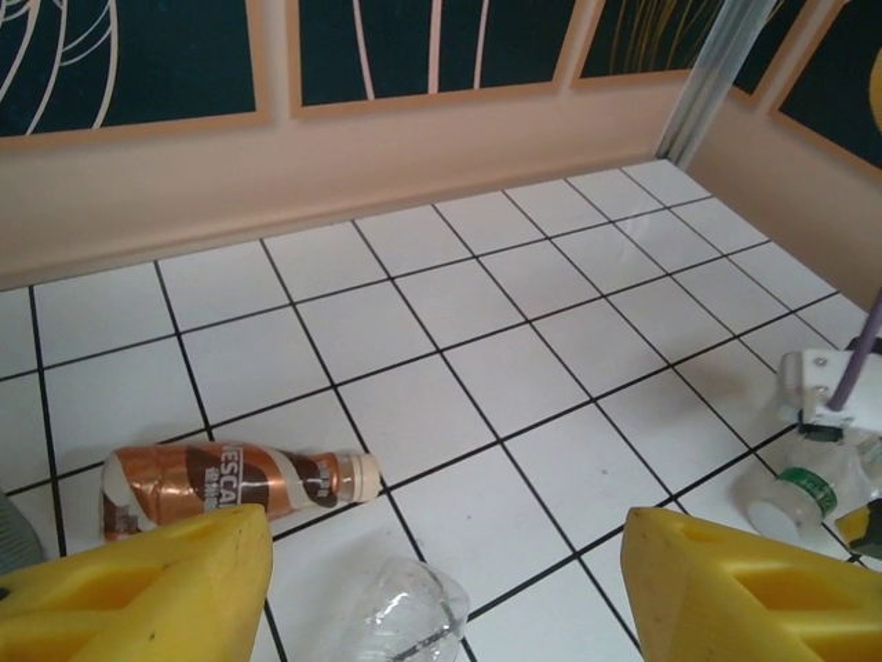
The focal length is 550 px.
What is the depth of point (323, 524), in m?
0.369
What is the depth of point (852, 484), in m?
0.397
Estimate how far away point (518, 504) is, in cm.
40.1
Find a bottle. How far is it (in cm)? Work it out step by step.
Position in the image: (155, 486)
Edges: (102, 495), (375, 461)
Size in the image = sqrt((375 - 102)^2 + (495 - 461)^2) = 275 px
Physical size: about 16.1 cm
Distance from the camera = focal length * physical size / size in the image = 550 * 16.1 / 275 = 32.2 cm
